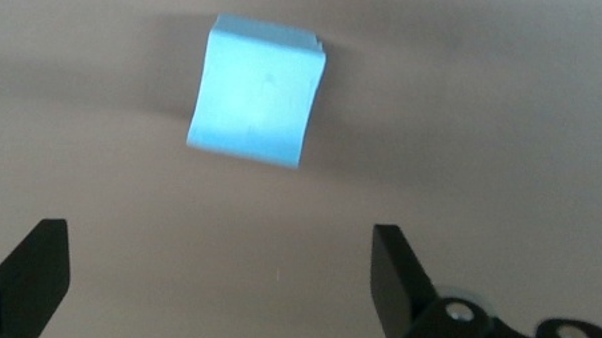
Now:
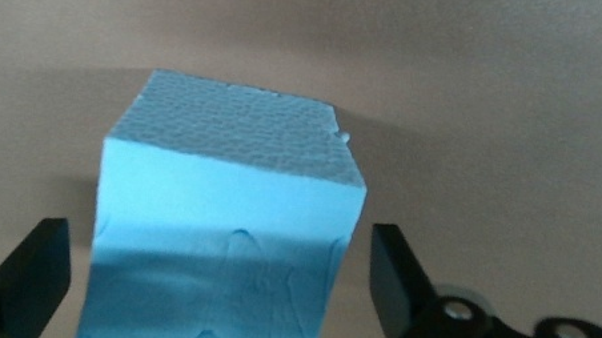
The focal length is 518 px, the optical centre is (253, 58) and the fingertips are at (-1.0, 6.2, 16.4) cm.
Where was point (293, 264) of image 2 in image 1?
[292, 93]
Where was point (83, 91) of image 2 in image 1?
[188, 26]
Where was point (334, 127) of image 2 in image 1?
[314, 38]
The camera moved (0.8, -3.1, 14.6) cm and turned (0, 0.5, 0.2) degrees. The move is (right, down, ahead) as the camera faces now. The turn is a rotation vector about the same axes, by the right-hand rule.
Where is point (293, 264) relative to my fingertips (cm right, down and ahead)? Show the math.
Same point in image 1: (292, 93)
Lens distortion: small
With the camera's turn undone = (292, 93) rotated by (0, -0.5, -0.2) degrees = (288, 93)
Disparity in y = 93 − 264 = -171 px
Pixels from centre = 93 − 58 = 35 px
Depth = (focal length × move down − pixels from centre × move ahead) / disparity = (518 × (-3.1) − 35 × 14.6) / (-171) = (-1605.8 − 511) / (-171) = -2116.8 / (-171) = 12.4 cm
Right of the camera = (x − centre x) × depth / focal length = (293 − 253) × 12.4 / 518 = 1.0 cm
Down from the camera = (y − centre y) × depth / focal length = (264 − 58) × 12.4 / 518 = 4.9 cm
From the fingertips = (right, down, depth) − fingertips = (1.0, 4.9, 12.4) − (-1.0, 6.2, 16.4) = (2.0, -1.3, -4.0) cm
If I closed now, would that point be between the fingertips? maybe
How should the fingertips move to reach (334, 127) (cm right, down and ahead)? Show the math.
Same point in image 1: (314, 38)
Lens distortion: small
With the camera's turn undone = (314, 38) rotated by (0, -0.5, -0.2) degrees = (309, 38)
Disparity in y = 38 − 127 = -89 px
Pixels from centre = 38 − 58 = -20 px
Depth = (focal length × move down − pixels from centre × move ahead) / disparity = (518 × (-3.1) − (-20) × 14.6) / (-89) = (-1605.8 − (-292)) / (-89) = -1313.8 / (-89) = 14.8 cm
Right of the camera = (x − centre x) × depth / focal length = (334 − 253) × 14.8 / 518 = 2.3 cm
Down from the camera = (y − centre y) × depth / focal length = (127 − 58) × 14.8 / 518 = 2.0 cm
From the fingertips = (right, down, depth) − fingertips = (2.3, 2.0, 14.8) − (-1.0, 6.2, 16.4) = (3.3, -4.2, -1.6) cm
If I closed now, would that point be between the fingertips? no
